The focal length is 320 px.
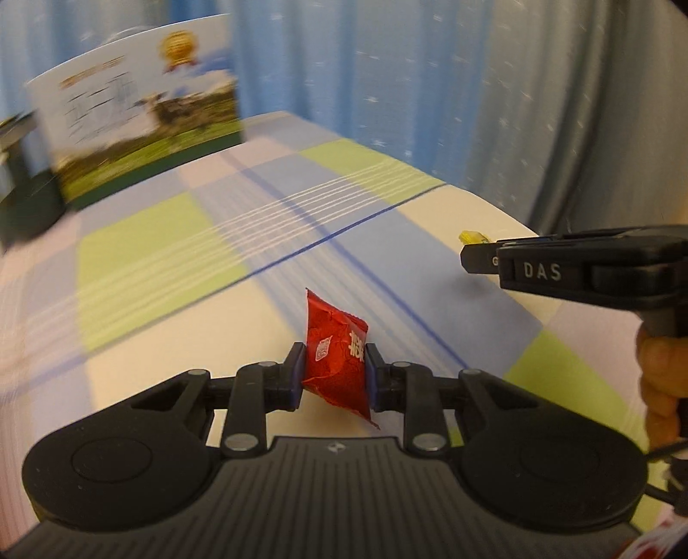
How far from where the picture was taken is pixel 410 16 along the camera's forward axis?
0.52 m

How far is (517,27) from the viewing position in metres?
0.57

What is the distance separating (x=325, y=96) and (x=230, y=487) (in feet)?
2.31

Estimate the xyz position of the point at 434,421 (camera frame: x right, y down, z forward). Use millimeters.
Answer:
(23, 35, 67)

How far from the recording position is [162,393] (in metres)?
0.08

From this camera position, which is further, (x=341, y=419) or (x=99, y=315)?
(x=99, y=315)

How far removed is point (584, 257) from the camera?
82 mm

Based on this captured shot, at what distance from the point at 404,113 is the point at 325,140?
0.36 metres

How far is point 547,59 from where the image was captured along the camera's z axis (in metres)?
0.60

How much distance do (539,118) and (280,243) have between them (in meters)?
0.90

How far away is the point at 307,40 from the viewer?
0.52 m

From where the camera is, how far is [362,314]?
0.21m

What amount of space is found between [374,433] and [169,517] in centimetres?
13.4

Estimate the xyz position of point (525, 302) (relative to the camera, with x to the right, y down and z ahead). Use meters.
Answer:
(0.144, 0.023, 0.214)

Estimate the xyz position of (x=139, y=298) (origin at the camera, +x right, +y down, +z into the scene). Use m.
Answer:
(-0.155, 0.021, 0.218)

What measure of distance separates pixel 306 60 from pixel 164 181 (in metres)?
0.40

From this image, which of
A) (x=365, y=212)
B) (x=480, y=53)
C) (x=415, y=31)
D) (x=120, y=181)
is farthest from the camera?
(x=480, y=53)

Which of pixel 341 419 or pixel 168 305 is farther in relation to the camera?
pixel 168 305

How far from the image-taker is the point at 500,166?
0.87 metres

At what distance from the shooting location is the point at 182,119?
14.21 inches

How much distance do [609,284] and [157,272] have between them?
0.942 feet

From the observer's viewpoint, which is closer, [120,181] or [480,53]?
[120,181]

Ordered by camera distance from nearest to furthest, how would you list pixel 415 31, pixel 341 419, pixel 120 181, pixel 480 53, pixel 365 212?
pixel 341 419 < pixel 365 212 < pixel 120 181 < pixel 415 31 < pixel 480 53
